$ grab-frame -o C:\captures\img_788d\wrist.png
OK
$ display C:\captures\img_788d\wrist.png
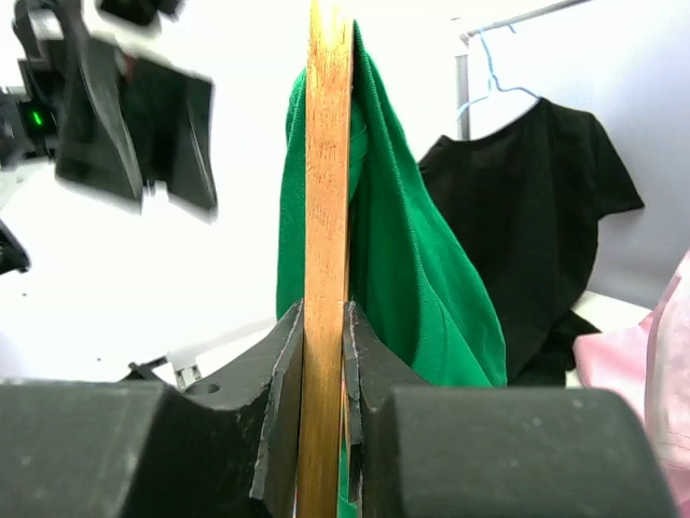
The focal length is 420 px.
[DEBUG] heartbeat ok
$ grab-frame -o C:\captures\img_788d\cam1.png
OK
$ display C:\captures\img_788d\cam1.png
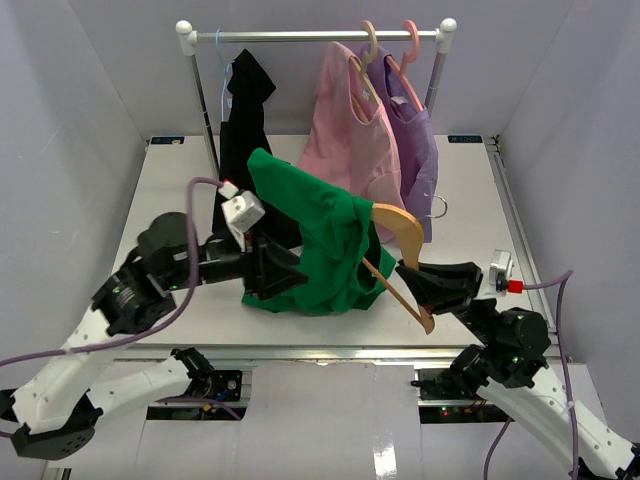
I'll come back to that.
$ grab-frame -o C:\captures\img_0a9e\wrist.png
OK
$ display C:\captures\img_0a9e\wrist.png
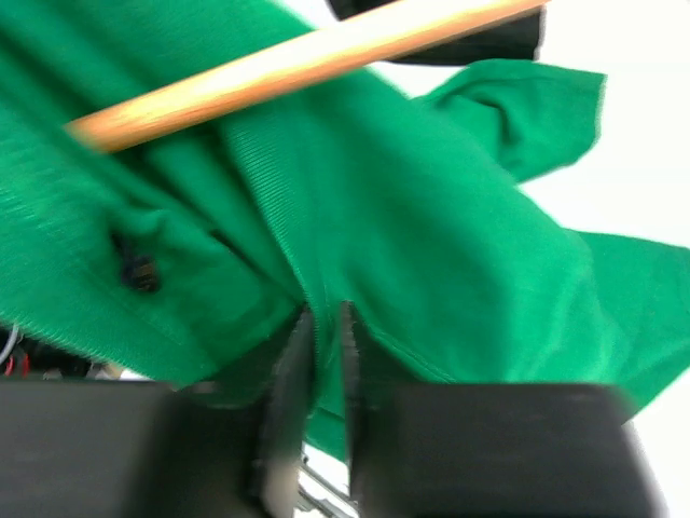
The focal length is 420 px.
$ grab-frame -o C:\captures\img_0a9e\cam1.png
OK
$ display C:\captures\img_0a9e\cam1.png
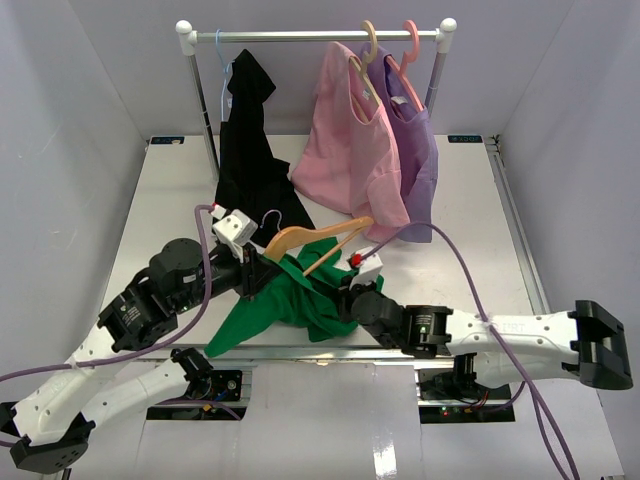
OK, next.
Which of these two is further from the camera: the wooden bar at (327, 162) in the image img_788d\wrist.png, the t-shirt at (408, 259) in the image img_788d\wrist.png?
the t-shirt
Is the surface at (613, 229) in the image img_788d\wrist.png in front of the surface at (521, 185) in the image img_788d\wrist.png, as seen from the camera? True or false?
false
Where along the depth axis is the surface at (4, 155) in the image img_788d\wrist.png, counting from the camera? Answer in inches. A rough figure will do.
15 inches
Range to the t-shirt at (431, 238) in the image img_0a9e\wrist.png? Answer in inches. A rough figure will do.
6 inches
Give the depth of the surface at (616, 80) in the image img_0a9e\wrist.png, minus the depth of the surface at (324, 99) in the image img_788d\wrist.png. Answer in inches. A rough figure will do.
7 inches
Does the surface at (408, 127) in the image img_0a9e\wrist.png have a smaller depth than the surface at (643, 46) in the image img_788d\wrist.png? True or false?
true
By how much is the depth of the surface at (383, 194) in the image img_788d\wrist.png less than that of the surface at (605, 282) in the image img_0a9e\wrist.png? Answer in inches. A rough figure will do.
4 inches
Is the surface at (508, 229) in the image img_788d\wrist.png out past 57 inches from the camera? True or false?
false
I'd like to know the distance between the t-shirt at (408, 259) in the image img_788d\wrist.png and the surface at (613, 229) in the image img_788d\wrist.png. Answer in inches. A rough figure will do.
29 inches
